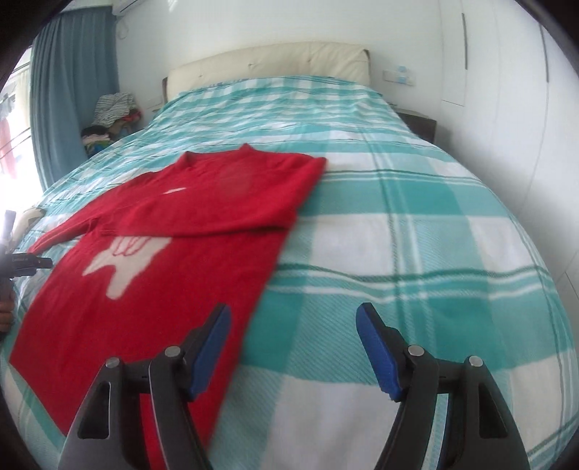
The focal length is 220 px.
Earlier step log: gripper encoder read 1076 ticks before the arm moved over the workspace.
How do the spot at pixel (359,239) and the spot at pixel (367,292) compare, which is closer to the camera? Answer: The spot at pixel (367,292)
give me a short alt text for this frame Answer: A red garment is spread out on a bed with dark gripper fingers in the foreground.
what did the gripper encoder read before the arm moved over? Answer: It read 1076 ticks.
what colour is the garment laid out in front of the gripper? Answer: red, with a white print
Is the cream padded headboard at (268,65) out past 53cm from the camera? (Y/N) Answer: Y
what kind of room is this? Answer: a bedroom
